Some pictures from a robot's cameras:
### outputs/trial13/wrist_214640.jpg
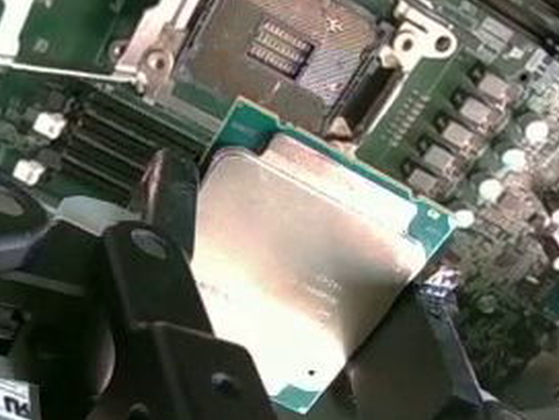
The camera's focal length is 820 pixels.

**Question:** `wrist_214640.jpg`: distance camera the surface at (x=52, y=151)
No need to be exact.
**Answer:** Around 30 cm.

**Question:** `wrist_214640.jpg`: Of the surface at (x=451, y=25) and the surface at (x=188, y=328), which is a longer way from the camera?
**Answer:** The surface at (x=451, y=25).

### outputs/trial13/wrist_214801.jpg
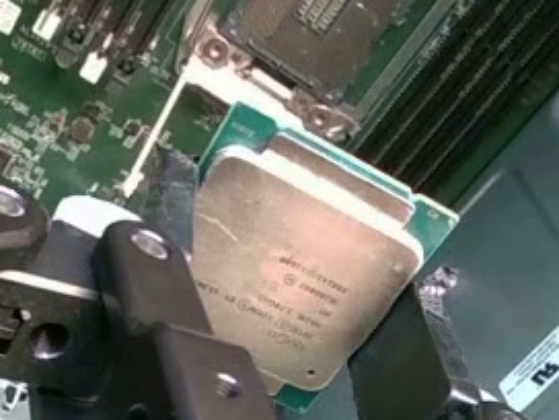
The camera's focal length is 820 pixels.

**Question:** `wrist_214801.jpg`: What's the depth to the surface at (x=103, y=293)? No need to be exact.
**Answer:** Around 10 cm.

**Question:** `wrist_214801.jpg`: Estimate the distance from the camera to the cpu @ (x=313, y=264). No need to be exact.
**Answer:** Around 14 cm.

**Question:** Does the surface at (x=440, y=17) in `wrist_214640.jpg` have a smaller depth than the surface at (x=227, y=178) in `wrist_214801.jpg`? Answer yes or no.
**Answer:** No.

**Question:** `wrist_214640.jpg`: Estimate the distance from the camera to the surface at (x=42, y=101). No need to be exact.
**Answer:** Around 29 cm.

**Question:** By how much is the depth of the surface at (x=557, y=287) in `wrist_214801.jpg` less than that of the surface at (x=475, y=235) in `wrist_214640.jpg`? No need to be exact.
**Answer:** 7 cm.

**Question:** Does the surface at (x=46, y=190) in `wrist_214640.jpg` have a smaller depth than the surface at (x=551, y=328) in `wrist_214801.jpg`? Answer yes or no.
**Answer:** No.

